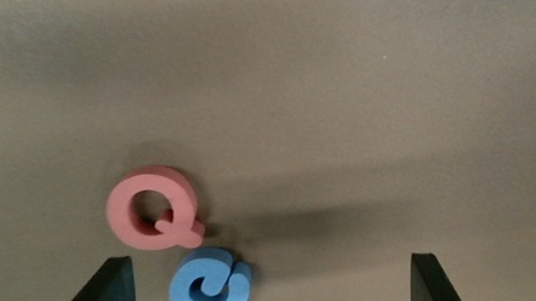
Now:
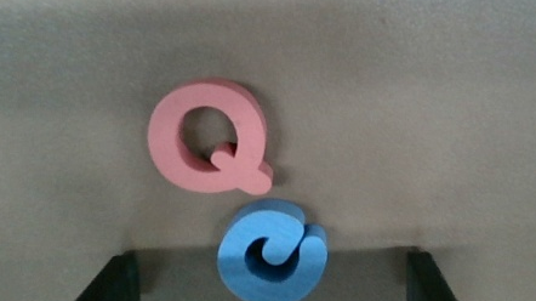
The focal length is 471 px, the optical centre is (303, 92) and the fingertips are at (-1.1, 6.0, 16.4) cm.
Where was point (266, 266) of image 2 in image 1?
[205, 297]
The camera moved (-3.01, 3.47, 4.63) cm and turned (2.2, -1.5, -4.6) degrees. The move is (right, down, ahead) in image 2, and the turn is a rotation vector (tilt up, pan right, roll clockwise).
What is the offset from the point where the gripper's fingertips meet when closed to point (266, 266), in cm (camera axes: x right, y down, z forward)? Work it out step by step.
Same point in image 1: (205, 297)
Lens distortion: small
With the camera's turn undone = (205, 297) rotated by (-2.2, 1.5, 4.6) degrees = (199, 309)
Parallax in x = 199 - 266 = -67 px
Pixels from centre = 199 - 303 = -104 px
Depth = (focal length * move right - pixels from centre * move ahead) / parallax = (471 * (-3.01) - (-104) * 4.63) / (-67) = (-1417.71 - (-481.52)) / (-67) = -936.19 / (-67) = 14.0 cm
Right of the camera = (x - centre x) * depth / focal length = (266 - 303) * 14.0 / 471 = -1.1 cm
Down from the camera = (y - centre y) * depth / focal length = (266 - 92) * 14.0 / 471 = 5.2 cm
From the fingertips = (right, down, depth) - fingertips = (-1.1, 5.2, 14.0) - (-1.1, 6.0, 16.4) = (0.0, -0.8, -2.4) cm
If I closed now, would that point be between the fingertips? maybe
